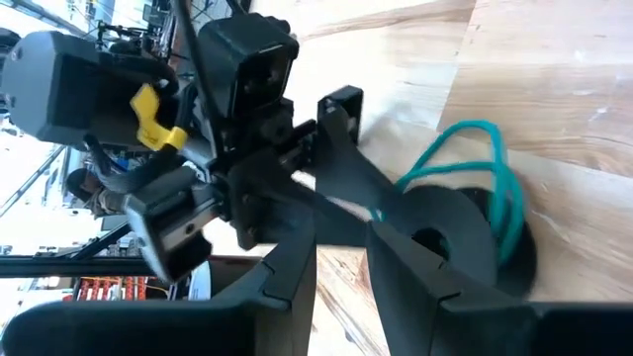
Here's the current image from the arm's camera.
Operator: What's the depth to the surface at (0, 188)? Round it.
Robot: The photo places the surface at (0, 188) at a depth of 3.35 m.
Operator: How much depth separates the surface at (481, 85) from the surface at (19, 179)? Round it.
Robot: With the surface at (481, 85) set to zero depth, the surface at (19, 179) sits at 3.23 m.
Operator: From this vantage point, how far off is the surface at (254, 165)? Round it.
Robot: As far as I can tell, the surface at (254, 165) is 0.17 m from the camera.
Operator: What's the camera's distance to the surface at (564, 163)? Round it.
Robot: The estimated depth of the surface at (564, 163) from the camera is 0.14 m.
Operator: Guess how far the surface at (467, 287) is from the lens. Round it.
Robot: The depth of the surface at (467, 287) is 0.06 m.
